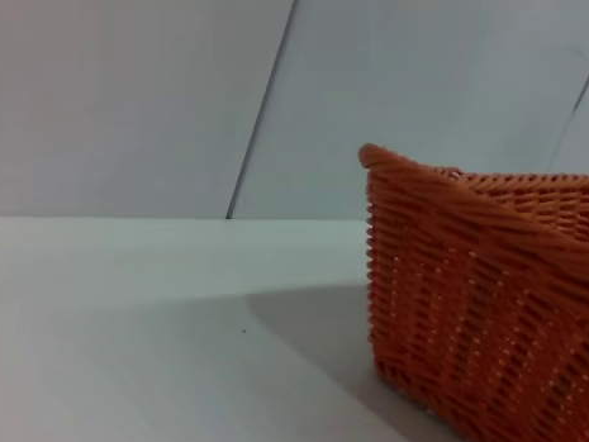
Prompt: Seen from the camera, which is farther off, the surface at (248, 380) or the surface at (523, 46)?
Response: surface at (523, 46)

Prompt: Identify the one closer to the camera: the surface at (3, 207) or the surface at (165, 188).
Response: surface at (3, 207)

Prompt: The surface at (386, 81) from the surface at (523, 46), distance? Give it in mm. Just the number.
Response: 154

Prompt: How far away from the viewer does the surface at (475, 393) sit? Give it in mm. Just the number.
Response: 322

